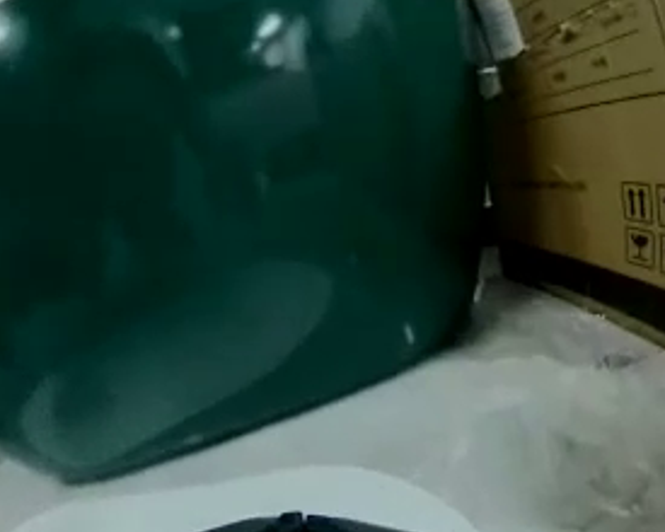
Need to know how much deeper pixel column 117, row 516 is than pixel column 632, row 465. In inches, please. Number only.
4.4
I'd like the distance from the camera to pixel column 480, row 114. In inches, please. Number only.
18.0
So how far away from us is pixel column 564, row 136 in this picture (inches)? Number only.
18.5
